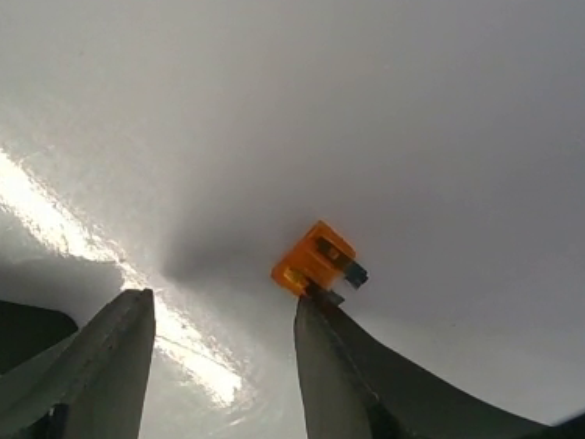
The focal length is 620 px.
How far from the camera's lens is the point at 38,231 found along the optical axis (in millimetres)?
157

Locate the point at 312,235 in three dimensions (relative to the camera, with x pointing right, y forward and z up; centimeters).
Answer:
(0.5, 14.7, -0.4)

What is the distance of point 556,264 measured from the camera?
0.145 m

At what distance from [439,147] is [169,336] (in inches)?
3.31

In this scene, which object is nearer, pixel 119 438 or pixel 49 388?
pixel 49 388

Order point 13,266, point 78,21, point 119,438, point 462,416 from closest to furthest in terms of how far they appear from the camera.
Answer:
point 462,416
point 119,438
point 78,21
point 13,266

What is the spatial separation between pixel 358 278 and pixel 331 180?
25 mm

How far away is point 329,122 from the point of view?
14.0 cm

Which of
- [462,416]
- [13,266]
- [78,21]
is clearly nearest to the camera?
[462,416]

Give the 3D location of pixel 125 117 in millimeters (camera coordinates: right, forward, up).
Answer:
(-40, 145, 24)

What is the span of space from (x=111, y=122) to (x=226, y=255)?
0.043 metres

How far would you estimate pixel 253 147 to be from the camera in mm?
144

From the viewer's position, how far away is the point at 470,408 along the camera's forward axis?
0.078m

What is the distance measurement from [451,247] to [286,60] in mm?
58

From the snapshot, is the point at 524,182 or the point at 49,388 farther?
the point at 524,182

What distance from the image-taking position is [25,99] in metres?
0.146

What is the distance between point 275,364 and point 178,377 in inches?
1.09

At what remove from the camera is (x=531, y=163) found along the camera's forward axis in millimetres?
139

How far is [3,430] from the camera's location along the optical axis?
0.207 ft

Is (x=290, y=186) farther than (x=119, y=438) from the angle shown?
Yes

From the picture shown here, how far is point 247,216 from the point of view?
0.490 feet

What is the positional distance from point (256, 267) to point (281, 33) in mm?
56

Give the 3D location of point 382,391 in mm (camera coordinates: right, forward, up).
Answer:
(12, 84, -23)
